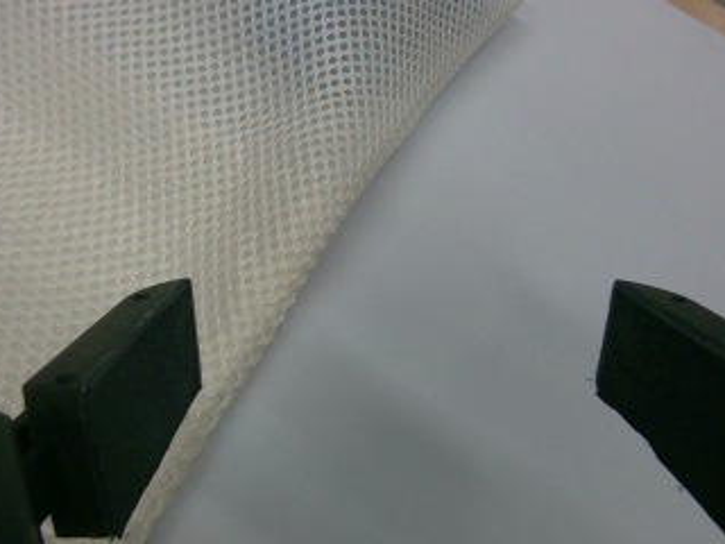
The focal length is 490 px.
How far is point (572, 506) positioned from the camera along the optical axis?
0.448 feet

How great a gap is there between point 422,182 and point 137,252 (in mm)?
96

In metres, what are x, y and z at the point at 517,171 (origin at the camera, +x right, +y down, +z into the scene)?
(0.059, -0.039, 0.190)

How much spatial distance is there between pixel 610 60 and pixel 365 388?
21.0 centimetres

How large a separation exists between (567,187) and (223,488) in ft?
0.526

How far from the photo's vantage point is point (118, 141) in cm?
14.8

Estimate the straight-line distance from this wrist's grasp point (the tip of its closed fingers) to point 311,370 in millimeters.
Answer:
37

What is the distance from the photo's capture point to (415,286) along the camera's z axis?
15.5 cm

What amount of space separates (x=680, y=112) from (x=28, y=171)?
27.1cm

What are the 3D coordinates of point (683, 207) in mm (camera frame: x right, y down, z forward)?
(133, -27, 204)

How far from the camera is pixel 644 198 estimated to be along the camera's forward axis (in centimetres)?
20.1

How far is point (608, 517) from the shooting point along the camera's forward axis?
0.452 feet

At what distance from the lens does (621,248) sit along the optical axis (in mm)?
185

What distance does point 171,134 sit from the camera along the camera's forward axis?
0.497ft

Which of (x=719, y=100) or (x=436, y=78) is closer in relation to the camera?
(x=436, y=78)

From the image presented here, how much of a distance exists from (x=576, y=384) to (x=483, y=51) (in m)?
0.149

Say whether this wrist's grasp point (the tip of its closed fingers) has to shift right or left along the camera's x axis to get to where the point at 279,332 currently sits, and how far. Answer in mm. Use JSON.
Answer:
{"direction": "left", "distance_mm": 30}

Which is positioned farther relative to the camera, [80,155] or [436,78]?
[436,78]

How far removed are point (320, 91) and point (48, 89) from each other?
0.275 feet

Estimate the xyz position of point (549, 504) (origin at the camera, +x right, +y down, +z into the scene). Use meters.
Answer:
(0.051, 0.064, 0.135)

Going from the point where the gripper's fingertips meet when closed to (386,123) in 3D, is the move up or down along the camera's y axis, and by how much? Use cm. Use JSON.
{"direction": "up", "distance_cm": 5.6}

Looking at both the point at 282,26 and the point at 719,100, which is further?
the point at 719,100

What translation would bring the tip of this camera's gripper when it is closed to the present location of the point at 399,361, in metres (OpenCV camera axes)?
(0.004, 0.020, 0.030)

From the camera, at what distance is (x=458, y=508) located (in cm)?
12.9

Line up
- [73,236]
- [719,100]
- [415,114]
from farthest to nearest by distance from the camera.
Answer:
1. [719,100]
2. [415,114]
3. [73,236]

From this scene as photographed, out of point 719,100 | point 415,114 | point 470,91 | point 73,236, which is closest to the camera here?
point 73,236

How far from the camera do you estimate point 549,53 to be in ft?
0.759
